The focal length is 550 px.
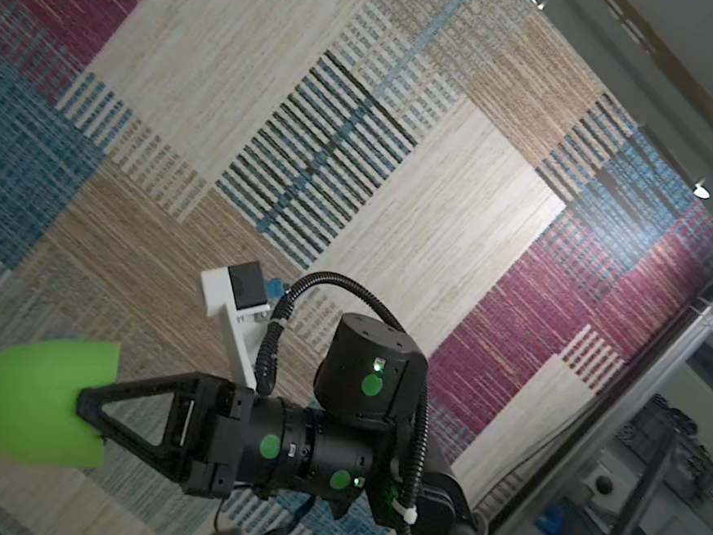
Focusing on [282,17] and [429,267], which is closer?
[282,17]

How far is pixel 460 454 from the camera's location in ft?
2.624

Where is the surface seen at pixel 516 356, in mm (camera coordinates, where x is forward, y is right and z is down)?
(780, 221, 114)

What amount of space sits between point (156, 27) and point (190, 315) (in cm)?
34.2

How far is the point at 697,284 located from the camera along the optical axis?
79.2cm

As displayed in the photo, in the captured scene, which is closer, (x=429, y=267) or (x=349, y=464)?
(x=349, y=464)

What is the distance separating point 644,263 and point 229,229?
57.0 cm

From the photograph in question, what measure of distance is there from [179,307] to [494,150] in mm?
455

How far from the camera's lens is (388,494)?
406 mm

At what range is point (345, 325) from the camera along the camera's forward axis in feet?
1.315

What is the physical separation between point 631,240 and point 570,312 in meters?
0.124

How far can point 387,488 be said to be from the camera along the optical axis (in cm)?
40.7

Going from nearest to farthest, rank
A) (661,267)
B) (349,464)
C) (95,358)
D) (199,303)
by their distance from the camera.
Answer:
(95,358)
(349,464)
(199,303)
(661,267)

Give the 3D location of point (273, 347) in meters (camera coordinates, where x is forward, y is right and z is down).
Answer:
(0.403, -0.062, 0.054)

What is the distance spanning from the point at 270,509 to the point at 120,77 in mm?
578

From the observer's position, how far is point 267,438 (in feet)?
1.237

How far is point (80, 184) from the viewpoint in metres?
0.685

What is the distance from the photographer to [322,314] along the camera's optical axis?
73.9 centimetres

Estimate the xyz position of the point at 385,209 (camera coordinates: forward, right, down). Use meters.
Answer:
(0.718, 0.036, -0.072)

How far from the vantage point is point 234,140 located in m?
0.688

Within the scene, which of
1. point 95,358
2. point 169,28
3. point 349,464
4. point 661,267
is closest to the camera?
point 95,358

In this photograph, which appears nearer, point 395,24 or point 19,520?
point 395,24

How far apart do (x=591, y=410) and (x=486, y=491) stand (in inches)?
7.36
